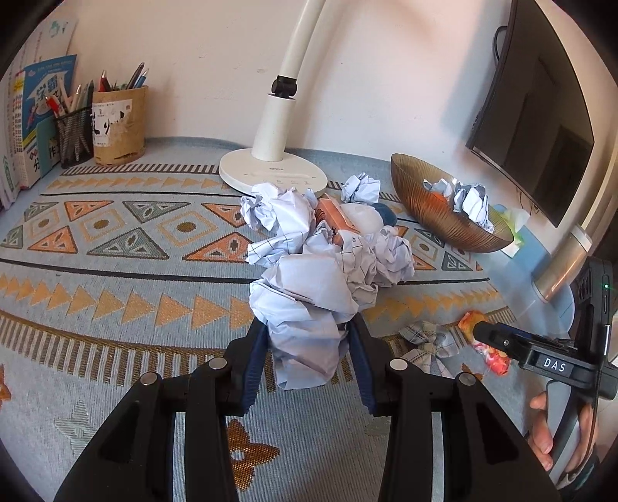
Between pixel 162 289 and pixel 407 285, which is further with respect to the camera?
pixel 407 285

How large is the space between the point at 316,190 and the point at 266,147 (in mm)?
105

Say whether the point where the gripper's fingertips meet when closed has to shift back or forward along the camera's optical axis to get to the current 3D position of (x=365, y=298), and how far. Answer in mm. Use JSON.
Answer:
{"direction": "forward", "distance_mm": 35}

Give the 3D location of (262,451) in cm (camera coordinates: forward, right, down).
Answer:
(9.5, -2.4, 10.5)

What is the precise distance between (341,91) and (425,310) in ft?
1.214

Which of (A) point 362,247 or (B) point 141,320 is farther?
(A) point 362,247

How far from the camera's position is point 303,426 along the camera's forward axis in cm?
11.2

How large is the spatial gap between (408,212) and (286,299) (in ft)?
1.147

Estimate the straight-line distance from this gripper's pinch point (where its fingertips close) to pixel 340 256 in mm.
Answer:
54

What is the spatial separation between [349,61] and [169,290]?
0.424 m

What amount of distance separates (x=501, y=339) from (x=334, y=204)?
198 mm

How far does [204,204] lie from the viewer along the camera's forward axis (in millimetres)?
238

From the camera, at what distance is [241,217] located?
0.238 metres

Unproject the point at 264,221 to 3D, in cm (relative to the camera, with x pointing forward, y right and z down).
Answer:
(20.7, -3.7, -3.3)

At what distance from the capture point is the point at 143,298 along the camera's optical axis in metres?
0.140

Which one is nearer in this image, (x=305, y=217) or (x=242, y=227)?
(x=305, y=217)

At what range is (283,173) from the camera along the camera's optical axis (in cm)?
30.9

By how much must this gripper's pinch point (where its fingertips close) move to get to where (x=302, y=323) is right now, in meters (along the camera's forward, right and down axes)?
(-0.034, -0.001, -0.007)

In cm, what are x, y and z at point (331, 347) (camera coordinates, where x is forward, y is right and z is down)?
(9.9, 1.1, 3.9)

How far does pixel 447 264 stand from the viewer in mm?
293

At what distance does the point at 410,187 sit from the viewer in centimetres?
30.1

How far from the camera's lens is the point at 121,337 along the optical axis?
0.113 m

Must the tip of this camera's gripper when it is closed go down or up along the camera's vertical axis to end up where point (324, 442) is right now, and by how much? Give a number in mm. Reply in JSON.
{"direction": "down", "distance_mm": 72}

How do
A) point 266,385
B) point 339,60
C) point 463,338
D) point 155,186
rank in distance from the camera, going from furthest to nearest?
1. point 339,60
2. point 155,186
3. point 463,338
4. point 266,385

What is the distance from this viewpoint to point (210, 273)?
6.94 inches

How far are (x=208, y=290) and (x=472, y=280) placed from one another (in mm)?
337

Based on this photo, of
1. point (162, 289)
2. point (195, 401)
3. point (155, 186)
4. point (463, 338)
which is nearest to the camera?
point (195, 401)
